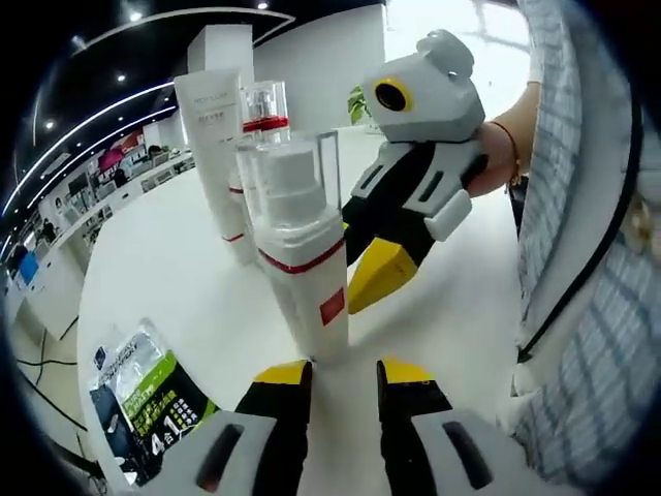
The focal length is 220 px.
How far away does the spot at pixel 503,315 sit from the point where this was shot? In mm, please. 135 millimeters.
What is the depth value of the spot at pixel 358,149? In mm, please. 629 millimeters.
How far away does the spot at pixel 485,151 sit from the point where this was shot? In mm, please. 104 millimeters.
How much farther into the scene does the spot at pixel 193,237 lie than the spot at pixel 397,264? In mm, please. 144 millimeters.
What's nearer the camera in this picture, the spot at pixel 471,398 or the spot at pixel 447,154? The spot at pixel 471,398.
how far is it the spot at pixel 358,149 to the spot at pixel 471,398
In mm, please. 693 millimeters.
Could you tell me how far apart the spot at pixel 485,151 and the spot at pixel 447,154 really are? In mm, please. 28 millimeters.
